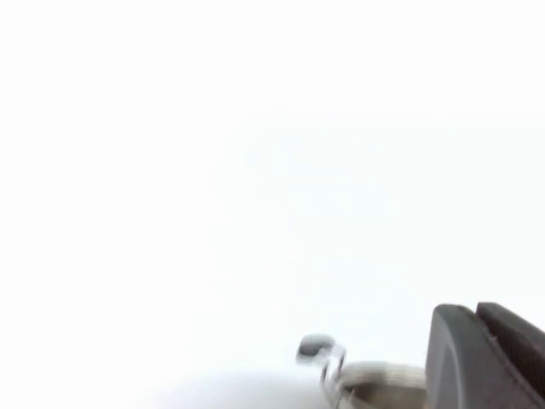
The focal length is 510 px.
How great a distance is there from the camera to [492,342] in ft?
0.306

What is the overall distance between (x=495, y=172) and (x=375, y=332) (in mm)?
242

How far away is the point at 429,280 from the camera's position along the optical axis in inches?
24.89

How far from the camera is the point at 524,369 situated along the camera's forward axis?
86 millimetres

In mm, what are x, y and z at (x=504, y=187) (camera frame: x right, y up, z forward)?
(283, 28, 625)

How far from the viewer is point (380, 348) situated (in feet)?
2.090

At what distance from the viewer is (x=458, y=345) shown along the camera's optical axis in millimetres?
92

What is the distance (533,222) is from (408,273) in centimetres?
16.2

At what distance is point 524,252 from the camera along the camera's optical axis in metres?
0.630

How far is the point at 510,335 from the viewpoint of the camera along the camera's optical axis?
0.096 meters

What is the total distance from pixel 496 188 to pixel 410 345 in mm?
217

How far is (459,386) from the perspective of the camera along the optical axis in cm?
8.2

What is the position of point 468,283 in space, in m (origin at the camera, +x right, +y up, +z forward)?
(0.243, -0.088, 0.632)

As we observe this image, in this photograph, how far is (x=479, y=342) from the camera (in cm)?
9.3

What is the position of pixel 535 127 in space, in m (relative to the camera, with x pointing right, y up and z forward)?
(0.318, 0.100, 0.620)
